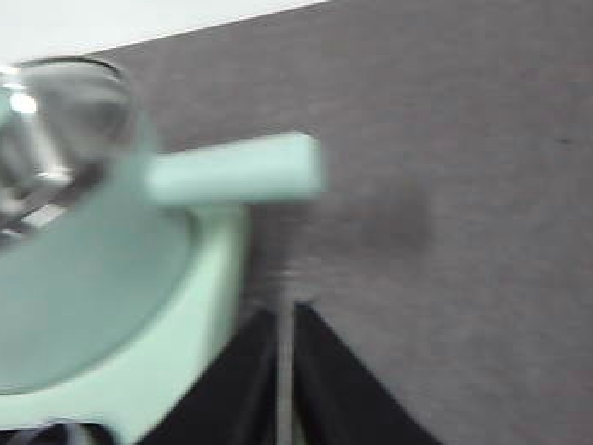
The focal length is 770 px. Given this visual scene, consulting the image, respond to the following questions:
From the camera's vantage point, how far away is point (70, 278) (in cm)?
34.5

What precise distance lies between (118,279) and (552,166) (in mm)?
274

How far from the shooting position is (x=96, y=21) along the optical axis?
0.791m

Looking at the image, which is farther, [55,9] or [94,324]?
[55,9]

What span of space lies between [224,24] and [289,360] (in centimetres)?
45.2

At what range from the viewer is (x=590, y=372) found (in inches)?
14.41

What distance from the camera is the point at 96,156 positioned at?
34.7cm

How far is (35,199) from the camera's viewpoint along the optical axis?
1.090 feet

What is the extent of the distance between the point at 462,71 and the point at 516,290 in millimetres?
232

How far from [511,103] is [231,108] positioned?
8.94 inches

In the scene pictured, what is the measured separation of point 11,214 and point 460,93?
0.352m

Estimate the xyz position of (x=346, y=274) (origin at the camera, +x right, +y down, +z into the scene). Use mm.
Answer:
(29, 30, 453)

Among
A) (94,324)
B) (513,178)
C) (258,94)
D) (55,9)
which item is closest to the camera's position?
(94,324)

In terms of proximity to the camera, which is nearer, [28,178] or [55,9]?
[28,178]

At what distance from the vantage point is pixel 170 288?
0.390m

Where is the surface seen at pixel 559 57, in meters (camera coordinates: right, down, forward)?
(0.195, -0.122, 0.567)

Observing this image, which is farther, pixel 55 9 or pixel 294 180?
pixel 55 9

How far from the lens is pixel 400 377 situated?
0.391 metres

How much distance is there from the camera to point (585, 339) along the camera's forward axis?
1.244 ft

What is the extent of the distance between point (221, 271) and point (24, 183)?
111mm

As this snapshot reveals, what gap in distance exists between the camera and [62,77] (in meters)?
0.413

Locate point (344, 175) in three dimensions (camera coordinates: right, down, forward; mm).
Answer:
(33, -32, 526)

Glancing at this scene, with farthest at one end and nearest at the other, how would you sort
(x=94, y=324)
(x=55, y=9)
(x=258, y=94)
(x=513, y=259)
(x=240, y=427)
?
1. (x=55, y=9)
2. (x=258, y=94)
3. (x=513, y=259)
4. (x=94, y=324)
5. (x=240, y=427)
